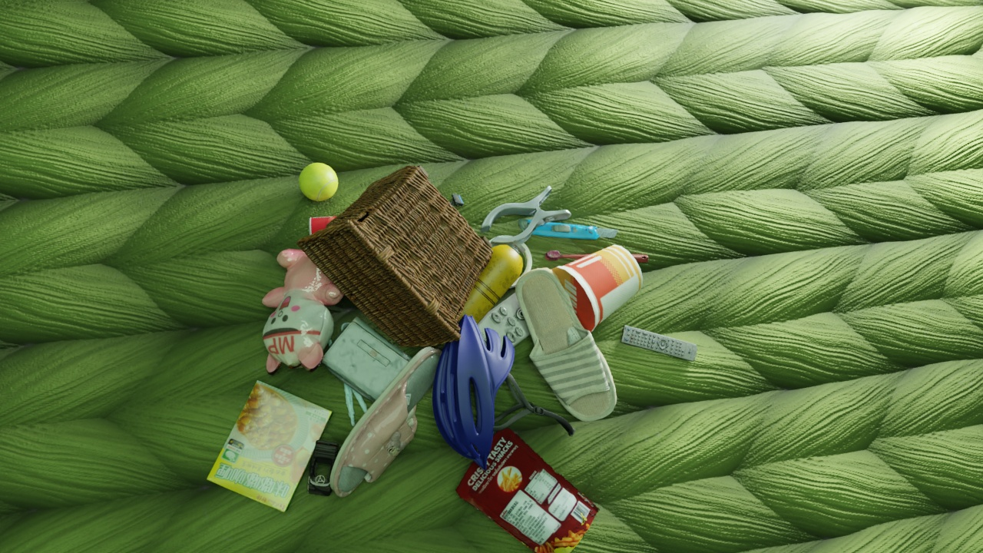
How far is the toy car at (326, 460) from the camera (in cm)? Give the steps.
Edges: (327, 441), (317, 495)
Real span parallel to the image plane ≈ 8.5 cm
Span in pixels = √((327 - 317)² + (495 - 441)²) = 55 px
Focal length ≈ 700 px
Distance = focal length × real span / span in pixels = 700 × 8.5 / 55 = 108.2 cm
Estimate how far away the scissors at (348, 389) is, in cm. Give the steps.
Edges: (344, 322), (363, 412)
Real span parallel to the image plane ≈ 15.1 cm
Span in pixels = √((363 - 344)² + (412 - 322)²) = 92 px
Distance = focal length × real span / span in pixels = 700 × 15.1 / 92 = 114.9 cm
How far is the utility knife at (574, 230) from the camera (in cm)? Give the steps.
Edges: (518, 225), (615, 236)
Real span parallel to the image plane ≈ 17.6 cm
Span in pixels = √((615 - 518)² + (236 - 225)²) = 98 px
Distance = focal length × real span / span in pixels = 700 × 17.6 / 98 = 125.7 cm
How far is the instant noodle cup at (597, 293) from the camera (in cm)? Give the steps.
Edges: (570, 300), (639, 264)
Real span parallel to the image plane ≈ 13.3 cm
Span in pixels = √((639 - 570)² + (300 - 264)²) = 78 px
Distance = focal length × real span / span in pixels = 700 × 13.3 / 78 = 119.4 cm
